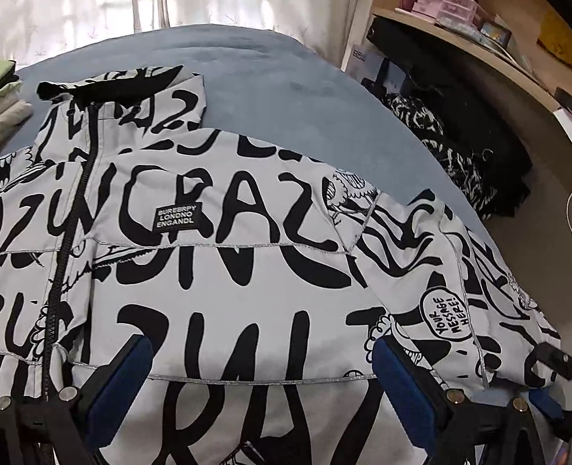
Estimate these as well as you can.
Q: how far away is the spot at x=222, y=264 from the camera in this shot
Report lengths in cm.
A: 20.4 centimeters
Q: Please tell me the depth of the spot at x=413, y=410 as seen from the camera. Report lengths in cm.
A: 6.9 centimeters
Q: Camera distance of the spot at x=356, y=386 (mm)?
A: 151 millimeters
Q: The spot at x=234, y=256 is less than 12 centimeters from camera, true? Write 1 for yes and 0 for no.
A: 0
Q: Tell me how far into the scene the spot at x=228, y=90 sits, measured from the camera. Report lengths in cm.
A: 42.2 centimeters
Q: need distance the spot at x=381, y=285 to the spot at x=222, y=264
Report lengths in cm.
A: 13.0 centimeters
